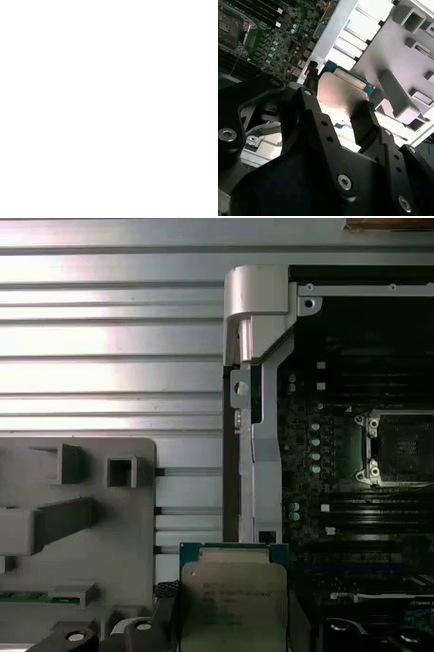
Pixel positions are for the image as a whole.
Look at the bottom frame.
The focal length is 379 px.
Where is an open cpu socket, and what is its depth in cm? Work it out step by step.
Position in the image: (408, 446)
Opposite edges: (408, 410), (410, 485)
Apparent size = √((410 - 408)² + (485 - 410)²) = 75 px
Physical size ≈ 7.4 cm
Distance from the camera = focal length · physical size / apparent size = 379 · 7.4 / 75 = 37.4 cm
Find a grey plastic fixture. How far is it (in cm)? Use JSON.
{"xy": [41, 530], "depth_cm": 25.6}
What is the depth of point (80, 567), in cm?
38.1
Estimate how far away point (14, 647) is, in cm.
38.3
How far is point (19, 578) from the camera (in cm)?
38.3
